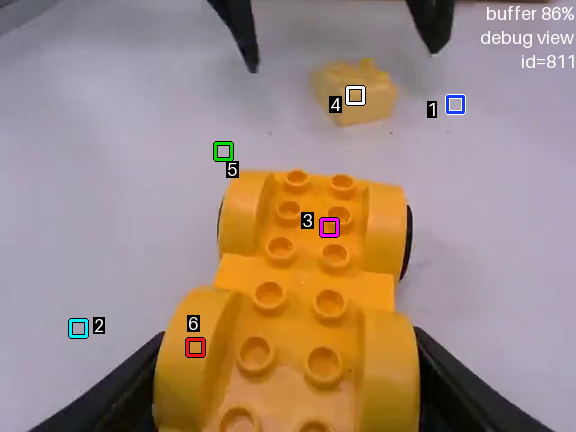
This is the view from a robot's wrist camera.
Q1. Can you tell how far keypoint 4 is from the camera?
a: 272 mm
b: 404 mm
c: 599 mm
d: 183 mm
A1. d

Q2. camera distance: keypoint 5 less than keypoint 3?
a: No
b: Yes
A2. a

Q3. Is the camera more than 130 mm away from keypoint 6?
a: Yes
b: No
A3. b

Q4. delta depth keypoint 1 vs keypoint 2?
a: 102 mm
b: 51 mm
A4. a

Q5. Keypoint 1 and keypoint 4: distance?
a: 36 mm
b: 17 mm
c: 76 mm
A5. c

